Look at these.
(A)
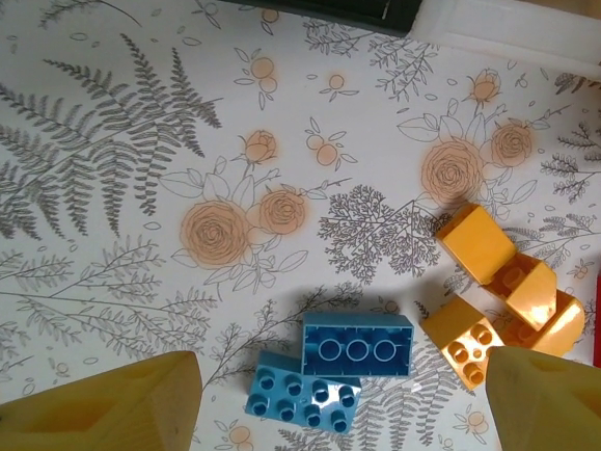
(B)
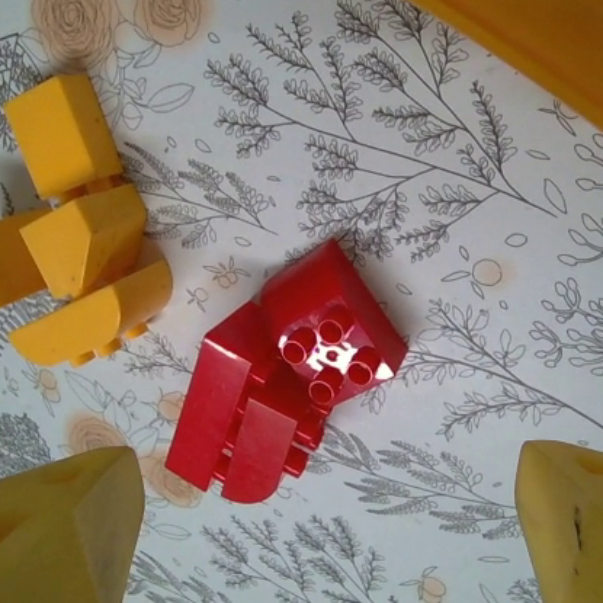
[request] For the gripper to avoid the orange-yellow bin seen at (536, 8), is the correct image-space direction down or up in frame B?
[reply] Down.
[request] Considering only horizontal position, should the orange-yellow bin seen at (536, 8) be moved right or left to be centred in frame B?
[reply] Left.
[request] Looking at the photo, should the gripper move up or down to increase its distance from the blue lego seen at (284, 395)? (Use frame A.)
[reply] Up.
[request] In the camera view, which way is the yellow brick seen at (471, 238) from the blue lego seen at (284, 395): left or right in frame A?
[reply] Right.
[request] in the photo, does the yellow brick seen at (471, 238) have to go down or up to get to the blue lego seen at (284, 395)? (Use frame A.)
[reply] Down.
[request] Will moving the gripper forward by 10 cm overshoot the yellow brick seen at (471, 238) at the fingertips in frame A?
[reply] No.
